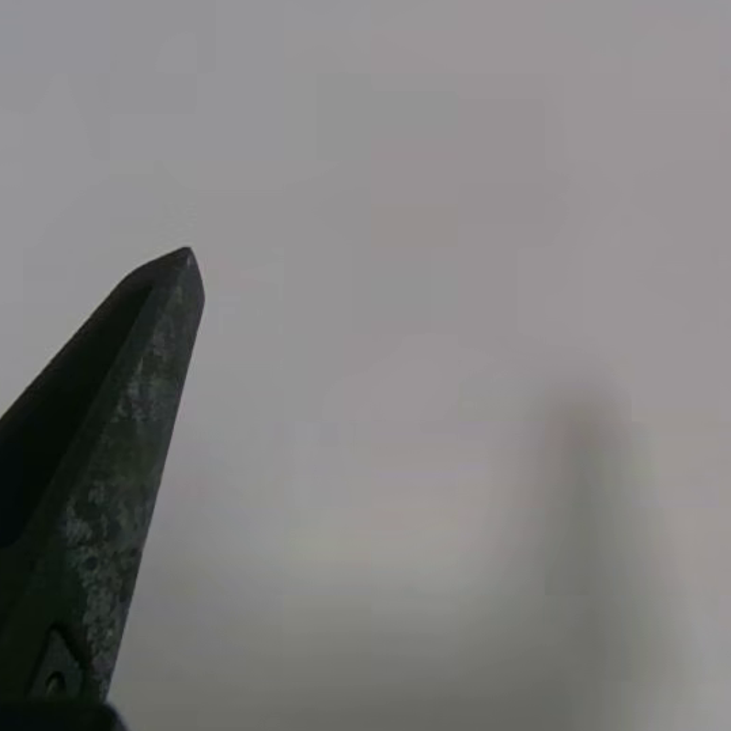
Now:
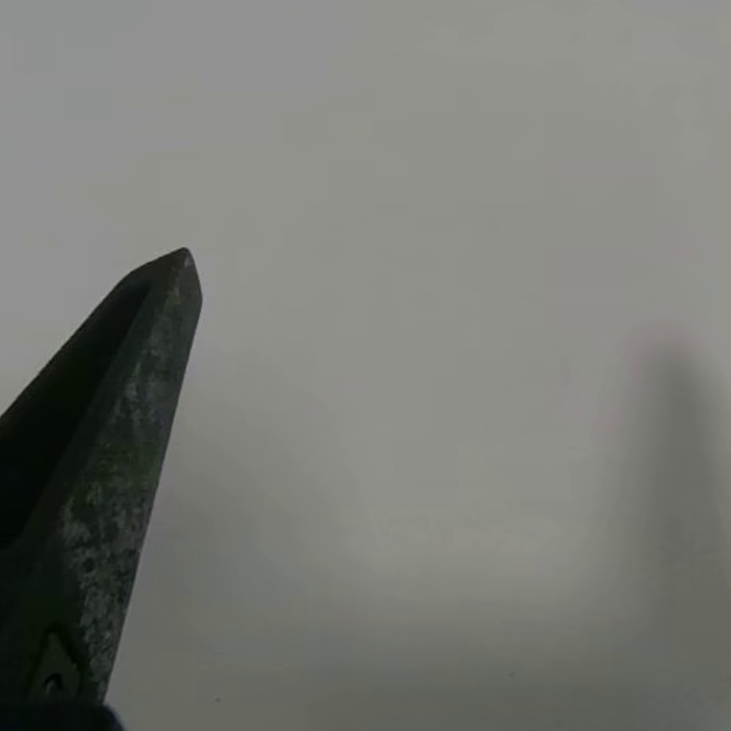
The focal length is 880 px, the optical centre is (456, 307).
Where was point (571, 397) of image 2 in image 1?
[518, 452]
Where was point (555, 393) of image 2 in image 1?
[503, 449]
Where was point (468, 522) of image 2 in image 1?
[428, 565]
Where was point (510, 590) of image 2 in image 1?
[466, 624]
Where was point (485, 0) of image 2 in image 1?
[439, 88]
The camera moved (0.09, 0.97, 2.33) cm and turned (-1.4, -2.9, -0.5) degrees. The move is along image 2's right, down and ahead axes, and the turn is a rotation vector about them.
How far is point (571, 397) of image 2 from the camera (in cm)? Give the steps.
Same point in image 1: (518, 452)
Lens distortion: small
Corrected for the turn = (518, 452) rotated by (1.4, 2.9, 0.5) degrees = (561, 431)
Shift in y = 431 - 397 = 34 px
Pixels from centre = 431 - 307 = 124 px
Depth = (focal length * move down - pixels from centre * move ahead) / shift = (880 * 0.97 - 124 * 2.33) / 34 = (853.6 - 288.92) / 34 = 564.68 / 34 = 16.6 cm
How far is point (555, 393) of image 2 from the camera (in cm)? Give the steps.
Same point in image 1: (503, 449)
Lens distortion: small
Corrected for the turn = (503, 449) rotated by (1.4, 2.9, 0.5) degrees = (546, 428)
Shift in y = 428 - 393 = 35 px
Pixels from centre = 428 - 307 = 121 px
Depth = (focal length * move down - pixels from centre * move ahead) / shift = (880 * 0.97 - 121 * 2.33) / 35 = (853.6 - 281.93) / 35 = 571.67 / 35 = 16.3 cm
